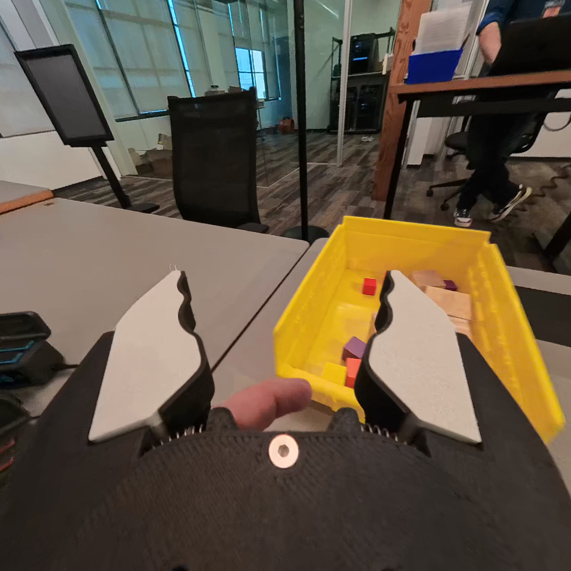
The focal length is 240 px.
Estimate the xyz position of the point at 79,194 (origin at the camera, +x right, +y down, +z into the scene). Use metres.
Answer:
(-3.067, -1.357, 3.568)

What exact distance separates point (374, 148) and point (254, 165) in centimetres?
468.9

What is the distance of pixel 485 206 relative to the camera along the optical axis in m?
2.250

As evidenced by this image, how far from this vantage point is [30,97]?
10.545 feet

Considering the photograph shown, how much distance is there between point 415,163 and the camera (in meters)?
3.311

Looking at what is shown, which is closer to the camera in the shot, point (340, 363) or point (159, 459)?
point (159, 459)

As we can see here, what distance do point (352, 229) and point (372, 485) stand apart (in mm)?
414

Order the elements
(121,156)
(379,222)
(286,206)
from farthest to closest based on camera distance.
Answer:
1. (121,156)
2. (286,206)
3. (379,222)

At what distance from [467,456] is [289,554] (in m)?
0.042

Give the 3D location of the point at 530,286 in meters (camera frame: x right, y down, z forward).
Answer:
(0.409, 0.001, 0.400)

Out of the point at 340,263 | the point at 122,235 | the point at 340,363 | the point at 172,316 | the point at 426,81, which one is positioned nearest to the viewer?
the point at 172,316

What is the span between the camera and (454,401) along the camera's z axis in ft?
0.204

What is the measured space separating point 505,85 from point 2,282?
1828mm

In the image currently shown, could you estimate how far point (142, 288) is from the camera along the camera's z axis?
1.609 ft

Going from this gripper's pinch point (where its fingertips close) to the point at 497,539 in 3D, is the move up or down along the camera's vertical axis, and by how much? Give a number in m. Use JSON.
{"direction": "down", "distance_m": 0.051}

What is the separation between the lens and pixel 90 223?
2.604ft

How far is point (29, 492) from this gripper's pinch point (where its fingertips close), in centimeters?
12.0

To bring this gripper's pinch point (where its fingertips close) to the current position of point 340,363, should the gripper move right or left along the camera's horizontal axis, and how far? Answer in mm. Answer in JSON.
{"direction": "right", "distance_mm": 72}

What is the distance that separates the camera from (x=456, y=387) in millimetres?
65

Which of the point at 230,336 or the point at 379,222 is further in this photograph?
the point at 379,222

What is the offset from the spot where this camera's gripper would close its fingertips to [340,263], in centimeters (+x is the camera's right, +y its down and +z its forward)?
(10.0, -3.0, 29.1)

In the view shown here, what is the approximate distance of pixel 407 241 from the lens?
39.3 cm

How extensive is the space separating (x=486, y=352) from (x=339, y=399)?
0.558ft

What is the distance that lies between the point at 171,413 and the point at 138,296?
48.7 centimetres

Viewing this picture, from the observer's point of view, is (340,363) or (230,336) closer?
(340,363)

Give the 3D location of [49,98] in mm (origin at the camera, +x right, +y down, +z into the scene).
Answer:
(-981, -778, 997)

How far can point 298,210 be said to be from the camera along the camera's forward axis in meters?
2.497
